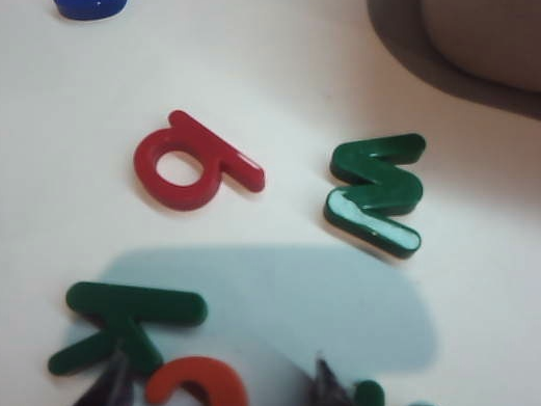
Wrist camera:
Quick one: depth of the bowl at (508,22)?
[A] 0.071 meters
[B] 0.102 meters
B
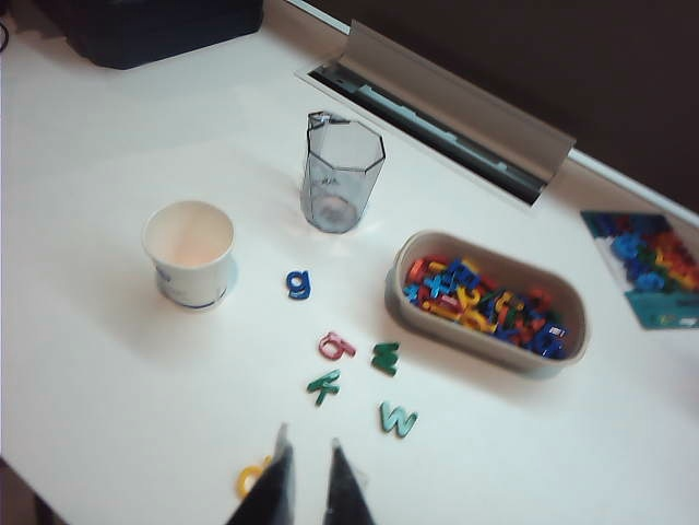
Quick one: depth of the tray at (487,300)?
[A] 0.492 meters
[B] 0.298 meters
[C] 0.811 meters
A
